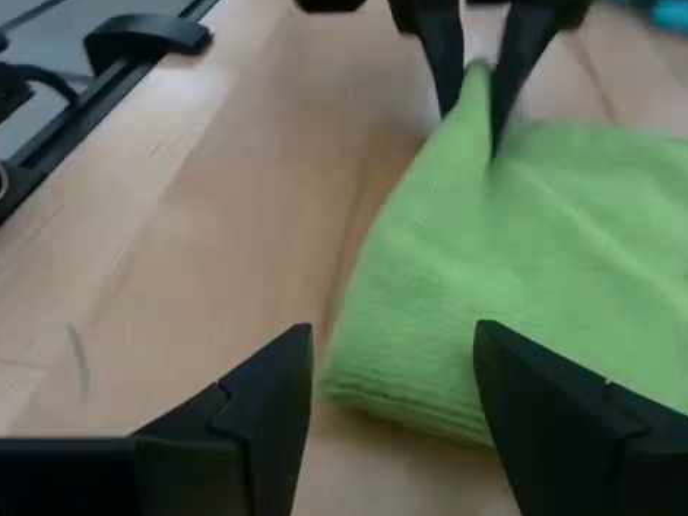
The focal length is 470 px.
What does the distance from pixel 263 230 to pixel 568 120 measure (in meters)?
0.161

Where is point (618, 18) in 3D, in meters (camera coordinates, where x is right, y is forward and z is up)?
(0.195, 0.332, 0.170)

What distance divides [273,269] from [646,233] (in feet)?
0.412

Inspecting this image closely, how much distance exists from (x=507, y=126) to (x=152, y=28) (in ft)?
0.606

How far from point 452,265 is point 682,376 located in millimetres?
67

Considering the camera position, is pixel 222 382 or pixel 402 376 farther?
pixel 402 376

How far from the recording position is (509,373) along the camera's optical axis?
87 millimetres

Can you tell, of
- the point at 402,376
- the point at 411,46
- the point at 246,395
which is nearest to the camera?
the point at 246,395

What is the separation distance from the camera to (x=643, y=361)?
12.6 cm

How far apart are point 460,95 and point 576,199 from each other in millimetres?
58

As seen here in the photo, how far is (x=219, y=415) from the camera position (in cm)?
6.4

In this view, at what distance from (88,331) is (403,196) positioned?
99 mm

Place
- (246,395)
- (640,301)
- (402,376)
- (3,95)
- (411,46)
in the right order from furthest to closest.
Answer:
1. (411,46)
2. (3,95)
3. (640,301)
4. (402,376)
5. (246,395)

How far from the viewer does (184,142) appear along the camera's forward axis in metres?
0.193

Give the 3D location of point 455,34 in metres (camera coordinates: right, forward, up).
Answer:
(0.043, 0.184, 0.087)

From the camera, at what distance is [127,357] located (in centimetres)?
12.5

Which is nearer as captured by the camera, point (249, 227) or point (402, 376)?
point (402, 376)

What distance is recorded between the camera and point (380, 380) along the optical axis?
11.3 centimetres

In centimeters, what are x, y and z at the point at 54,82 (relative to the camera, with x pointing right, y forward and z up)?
(-11.8, 19.2, 7.1)

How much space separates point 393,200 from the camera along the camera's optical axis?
0.487 feet

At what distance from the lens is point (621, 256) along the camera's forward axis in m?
0.149

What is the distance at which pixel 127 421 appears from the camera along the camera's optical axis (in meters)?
0.113
